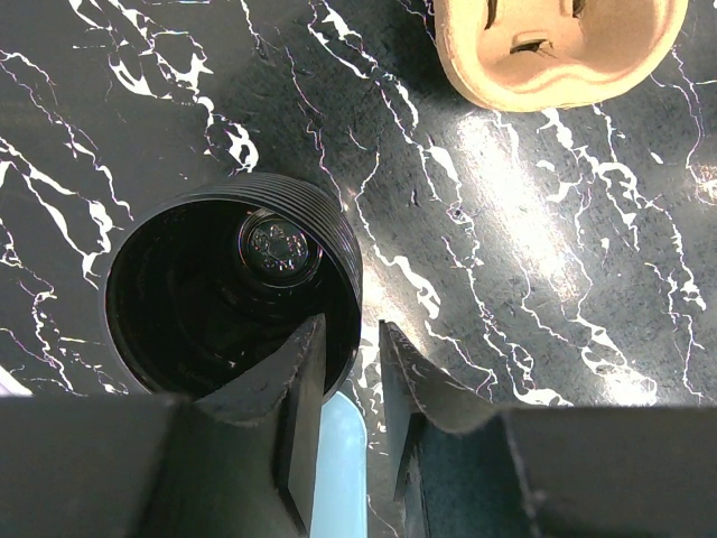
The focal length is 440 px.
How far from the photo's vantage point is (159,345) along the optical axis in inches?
6.94

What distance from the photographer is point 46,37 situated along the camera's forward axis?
0.828 feet

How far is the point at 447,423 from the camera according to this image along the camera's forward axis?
6.4cm

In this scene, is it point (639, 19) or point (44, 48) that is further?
point (44, 48)

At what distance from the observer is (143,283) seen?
0.174 metres

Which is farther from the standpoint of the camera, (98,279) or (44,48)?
(98,279)

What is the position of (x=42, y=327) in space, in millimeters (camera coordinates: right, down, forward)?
(-228, 39, 310)

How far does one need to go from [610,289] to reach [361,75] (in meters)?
0.219

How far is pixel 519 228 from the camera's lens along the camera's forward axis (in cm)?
28.7

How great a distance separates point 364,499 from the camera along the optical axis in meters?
0.271

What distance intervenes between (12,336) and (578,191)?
40.5 centimetres

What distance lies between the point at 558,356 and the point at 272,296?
21.0 centimetres

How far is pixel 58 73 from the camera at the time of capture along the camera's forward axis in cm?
25.8

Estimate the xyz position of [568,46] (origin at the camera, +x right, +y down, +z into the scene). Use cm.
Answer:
(11.0, -12.0, 22.9)

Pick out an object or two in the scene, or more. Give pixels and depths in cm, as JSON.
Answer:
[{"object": "ribbed black cup", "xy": [230, 297], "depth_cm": 23.4}]

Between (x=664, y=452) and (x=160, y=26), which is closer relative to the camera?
(x=664, y=452)

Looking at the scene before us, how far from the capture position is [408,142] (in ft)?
0.887

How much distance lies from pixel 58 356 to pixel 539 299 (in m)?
0.349
